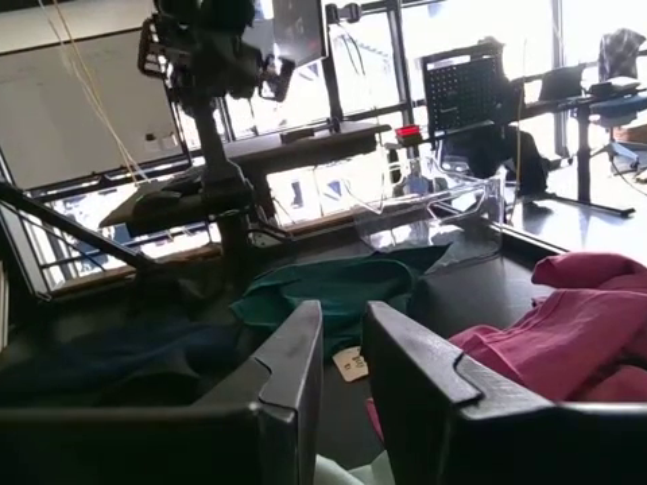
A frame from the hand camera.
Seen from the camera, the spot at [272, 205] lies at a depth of 39.5 in.
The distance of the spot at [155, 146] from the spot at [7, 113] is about 37.8 in.
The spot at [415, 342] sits 3.2 in from the camera.
